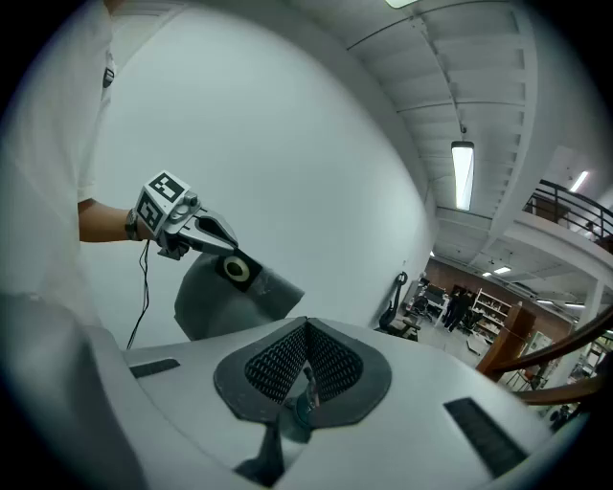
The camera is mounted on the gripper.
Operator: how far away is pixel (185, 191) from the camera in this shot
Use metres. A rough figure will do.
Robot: 0.20 m
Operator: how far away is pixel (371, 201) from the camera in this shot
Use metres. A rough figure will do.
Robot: 1.03 m
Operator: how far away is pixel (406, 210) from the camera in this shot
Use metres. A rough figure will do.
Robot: 1.41 m
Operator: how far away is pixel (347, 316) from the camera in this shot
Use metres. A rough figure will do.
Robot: 1.39 m
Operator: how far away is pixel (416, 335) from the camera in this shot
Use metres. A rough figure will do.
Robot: 1.41 m
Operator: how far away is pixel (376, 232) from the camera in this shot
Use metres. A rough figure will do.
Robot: 1.19 m
